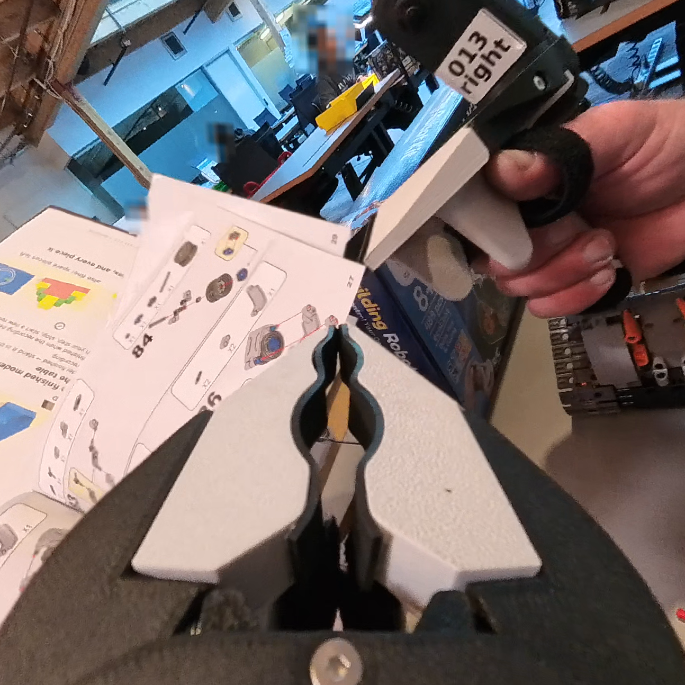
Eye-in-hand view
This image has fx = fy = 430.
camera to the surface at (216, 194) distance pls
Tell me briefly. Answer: The surface at (216, 194) is at a depth of 20.8 centimeters.
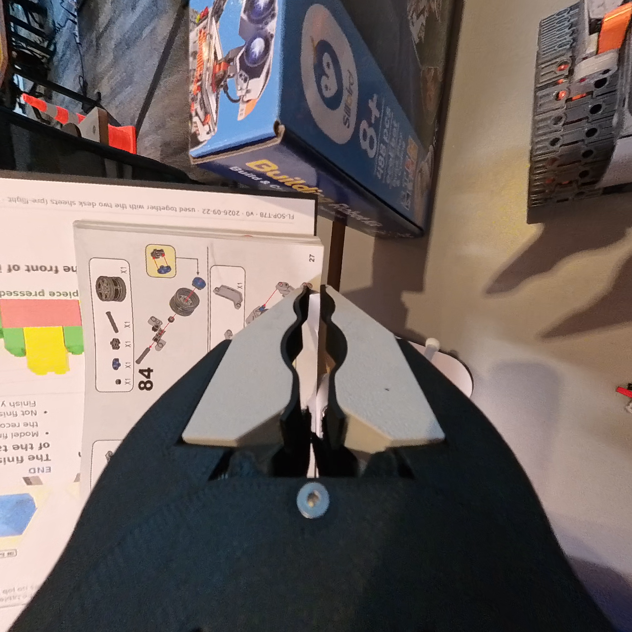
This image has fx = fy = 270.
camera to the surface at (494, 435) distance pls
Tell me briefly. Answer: The surface at (494, 435) is at a depth of 6.4 centimeters.
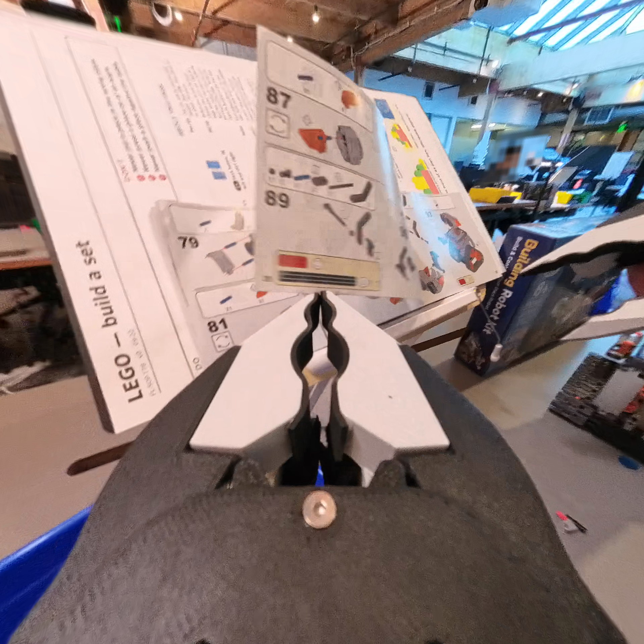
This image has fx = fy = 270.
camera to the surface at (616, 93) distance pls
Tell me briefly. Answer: The surface at (616, 93) is at a depth of 490.6 centimeters.
